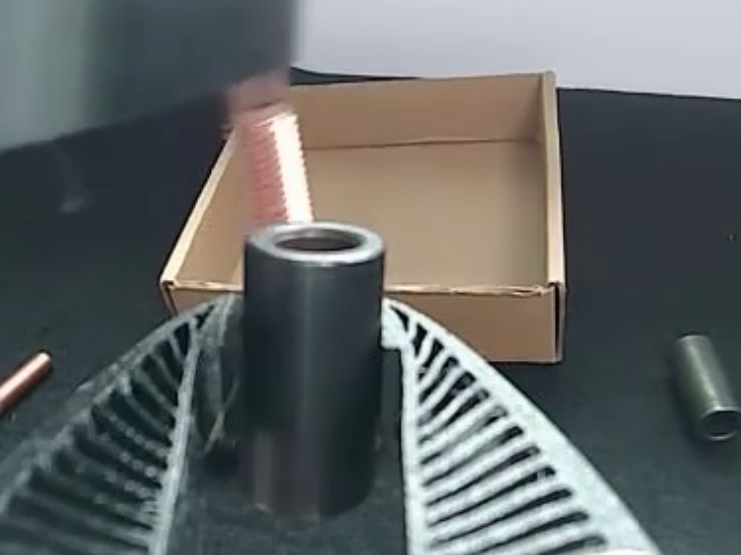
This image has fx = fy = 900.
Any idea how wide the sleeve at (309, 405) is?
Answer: 0.7 inches
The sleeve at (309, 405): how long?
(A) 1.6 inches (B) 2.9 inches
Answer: A
